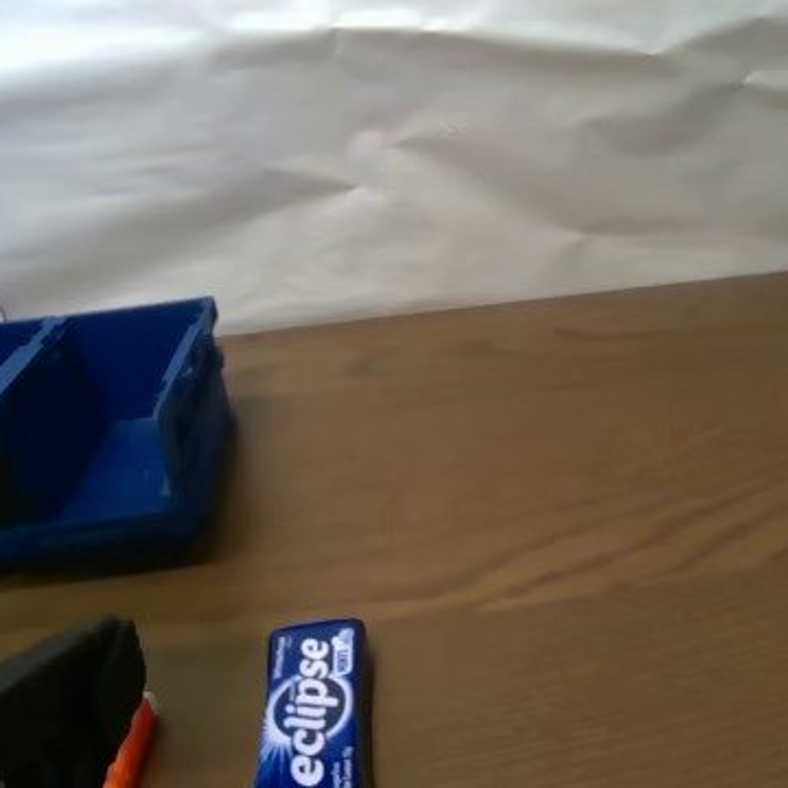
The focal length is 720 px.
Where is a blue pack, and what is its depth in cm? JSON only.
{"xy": [316, 745], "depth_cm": 24.8}
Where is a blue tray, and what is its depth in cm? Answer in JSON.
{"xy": [101, 379], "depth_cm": 46.7}
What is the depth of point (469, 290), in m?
0.62
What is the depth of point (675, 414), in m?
0.46
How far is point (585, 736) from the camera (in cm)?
26.9
